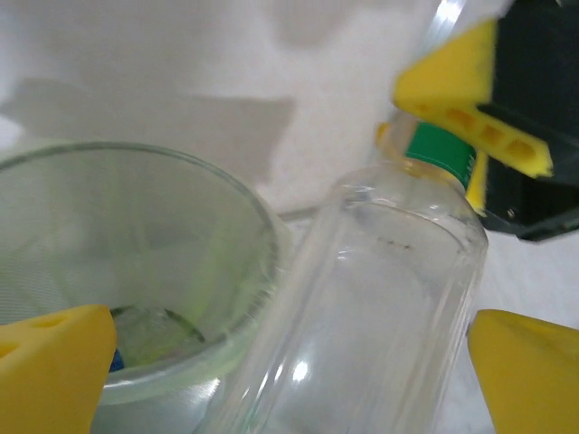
[INFO] point <430, 205> distance to camera: 0.113 metres
[INFO] measured distance point <179, 29> to point <430, 205>: 0.446 metres
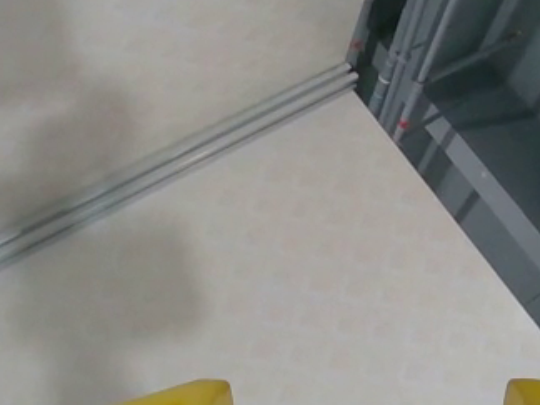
[INFO] point <160, 304> distance to camera: 0.848 metres
[INFO] measured distance point <44, 234> to point <160, 250>: 0.143 metres
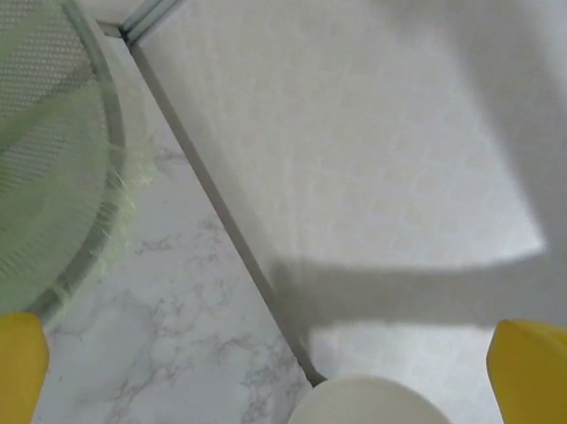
[INFO] point <529, 120> distance to camera: 0.601 metres
[INFO] measured distance point <333, 287> to point <529, 120>: 0.382 metres
